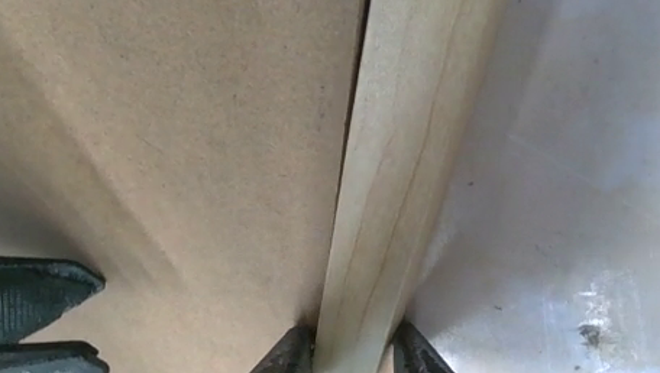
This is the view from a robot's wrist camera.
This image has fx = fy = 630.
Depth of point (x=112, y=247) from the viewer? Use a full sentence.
The z-distance from the camera to point (x=112, y=247) is 164 millimeters.
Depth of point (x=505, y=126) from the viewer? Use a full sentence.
The z-distance from the camera to point (x=505, y=126) is 101 millimeters.
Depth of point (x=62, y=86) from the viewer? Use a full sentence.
The z-distance from the camera to point (x=62, y=86) is 132 millimeters.
